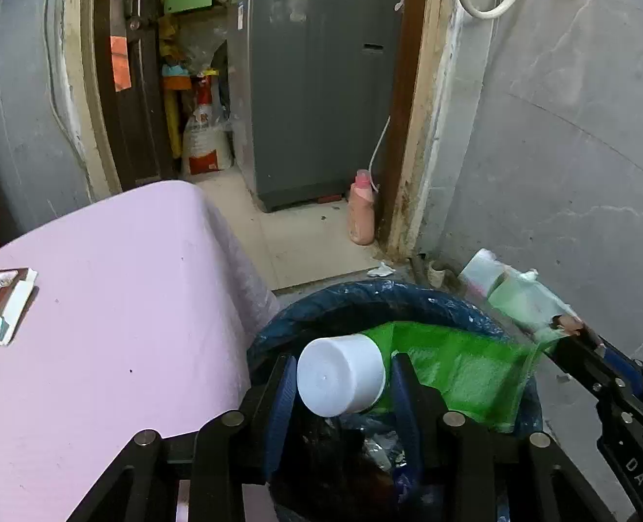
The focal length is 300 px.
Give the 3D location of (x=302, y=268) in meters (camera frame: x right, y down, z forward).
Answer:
(-0.055, 0.020, 0.864)

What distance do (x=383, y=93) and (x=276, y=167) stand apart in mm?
446

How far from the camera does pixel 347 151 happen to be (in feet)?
3.268

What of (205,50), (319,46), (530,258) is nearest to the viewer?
(530,258)

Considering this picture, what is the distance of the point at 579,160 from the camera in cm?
36.0

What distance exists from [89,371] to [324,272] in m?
0.756

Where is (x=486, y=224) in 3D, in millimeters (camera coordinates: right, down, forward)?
(399, -96, 649)

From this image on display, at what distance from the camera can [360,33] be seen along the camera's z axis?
729mm

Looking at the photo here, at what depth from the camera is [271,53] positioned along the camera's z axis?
2.278ft

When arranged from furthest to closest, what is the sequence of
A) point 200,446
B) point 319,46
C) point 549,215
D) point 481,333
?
point 319,46, point 549,215, point 481,333, point 200,446

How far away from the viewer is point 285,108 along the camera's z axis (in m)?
0.827

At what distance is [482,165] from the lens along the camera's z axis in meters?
0.619

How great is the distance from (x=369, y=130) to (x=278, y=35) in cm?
46.2

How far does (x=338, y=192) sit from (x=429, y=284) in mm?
506

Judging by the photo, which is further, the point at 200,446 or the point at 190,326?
the point at 190,326

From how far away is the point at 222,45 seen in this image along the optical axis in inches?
41.42

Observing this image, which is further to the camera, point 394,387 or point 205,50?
point 205,50

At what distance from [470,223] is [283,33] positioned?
0.743 m

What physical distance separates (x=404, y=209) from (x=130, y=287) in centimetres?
72.4

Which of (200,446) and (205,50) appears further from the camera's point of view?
(205,50)

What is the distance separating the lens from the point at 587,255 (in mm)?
383

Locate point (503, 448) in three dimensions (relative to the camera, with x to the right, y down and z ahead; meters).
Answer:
(0.048, 0.050, 0.057)

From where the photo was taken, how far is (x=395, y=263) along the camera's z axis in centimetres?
87.2
